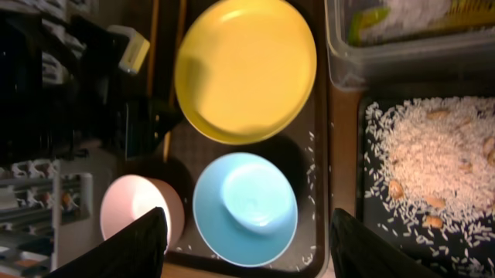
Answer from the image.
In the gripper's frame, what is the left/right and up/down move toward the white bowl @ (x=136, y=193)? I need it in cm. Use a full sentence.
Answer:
The in-plane displacement from the gripper axis to the white bowl @ (x=136, y=193) amounts to 15.5cm left and 14.7cm down.
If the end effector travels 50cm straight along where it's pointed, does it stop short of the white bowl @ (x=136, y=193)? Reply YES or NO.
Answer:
NO.
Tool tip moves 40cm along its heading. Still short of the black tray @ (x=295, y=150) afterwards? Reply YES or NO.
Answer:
NO.
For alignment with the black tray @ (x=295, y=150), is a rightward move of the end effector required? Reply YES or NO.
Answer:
YES.
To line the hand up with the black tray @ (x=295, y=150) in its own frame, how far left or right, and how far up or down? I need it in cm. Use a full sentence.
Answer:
To line the gripper up with the black tray @ (x=295, y=150) in its own frame, it should move 5.7cm right and 6.5cm down.
